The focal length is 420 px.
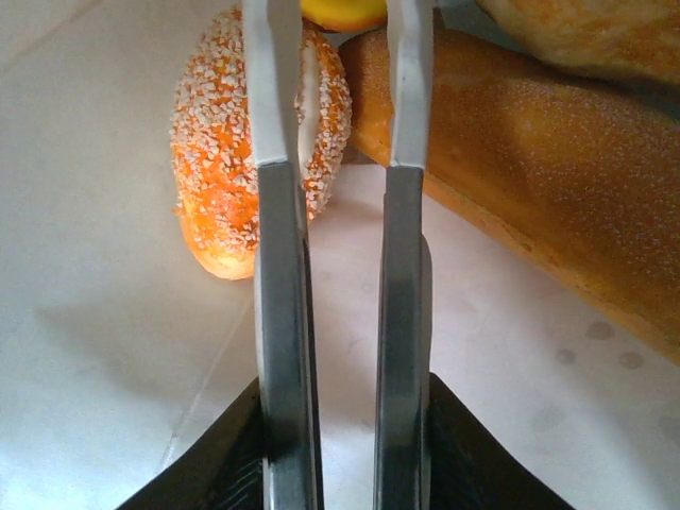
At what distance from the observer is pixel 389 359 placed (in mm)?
85

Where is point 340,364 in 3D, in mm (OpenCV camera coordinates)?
(0, 59, 219)

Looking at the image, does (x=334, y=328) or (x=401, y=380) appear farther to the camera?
(x=334, y=328)

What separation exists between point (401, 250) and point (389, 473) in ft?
0.146

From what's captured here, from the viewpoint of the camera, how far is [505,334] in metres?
0.181

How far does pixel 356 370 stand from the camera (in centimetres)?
21.6

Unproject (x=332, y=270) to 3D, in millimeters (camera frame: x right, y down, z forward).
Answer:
(-4, 9, 219)

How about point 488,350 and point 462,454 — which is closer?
point 462,454

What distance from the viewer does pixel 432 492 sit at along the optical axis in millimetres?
80

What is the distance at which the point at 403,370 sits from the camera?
0.085 m

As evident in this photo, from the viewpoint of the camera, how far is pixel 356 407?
0.215 m

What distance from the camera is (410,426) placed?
83 millimetres

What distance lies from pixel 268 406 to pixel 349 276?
135 millimetres

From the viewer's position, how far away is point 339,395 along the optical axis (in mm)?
219

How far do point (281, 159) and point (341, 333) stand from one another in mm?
143

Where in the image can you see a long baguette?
(510, 159)

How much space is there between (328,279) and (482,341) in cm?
8.1

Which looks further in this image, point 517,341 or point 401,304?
point 517,341
